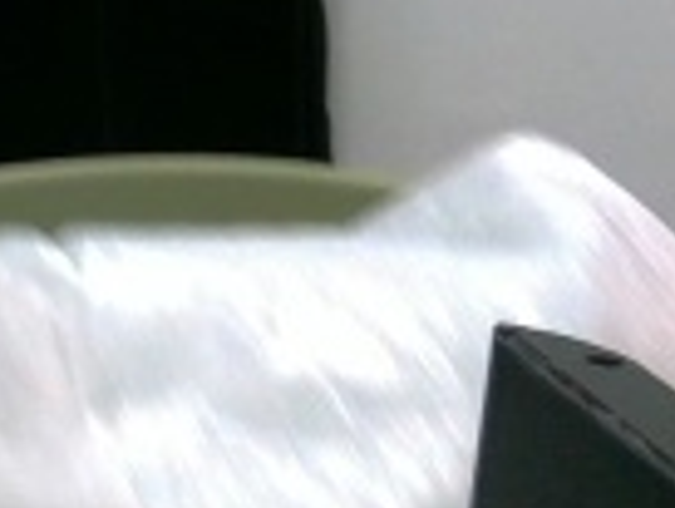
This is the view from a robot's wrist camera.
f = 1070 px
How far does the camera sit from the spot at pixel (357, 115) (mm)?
2047 millimeters
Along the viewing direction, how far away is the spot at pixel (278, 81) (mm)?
1719 millimeters
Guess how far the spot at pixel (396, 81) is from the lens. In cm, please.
200.0 centimeters
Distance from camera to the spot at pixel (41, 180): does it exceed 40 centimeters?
nope
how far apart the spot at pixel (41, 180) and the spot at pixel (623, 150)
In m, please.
1.669 meters
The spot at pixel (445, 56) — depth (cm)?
195.4 centimeters
